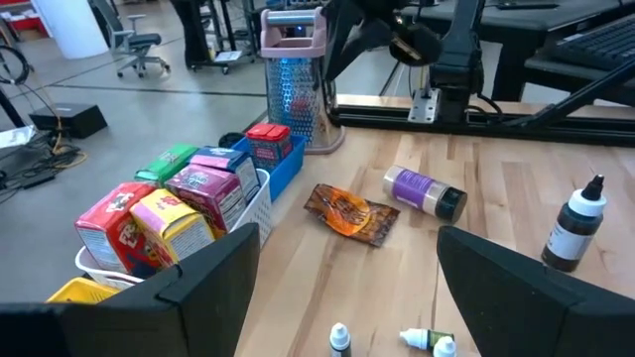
Operator: Estimate the camera's range to the orange-brown packet. Tell me briefly.
Robot: Maybe 45 cm.
Operator: Checking: how far is the blue bin at (283,174) from my camera right now? Tell me briefly.
Robot: The depth is 51 cm.
Operator: Length of the orange-brown packet? Tell me briefly.
Robot: It's about 12 cm long.
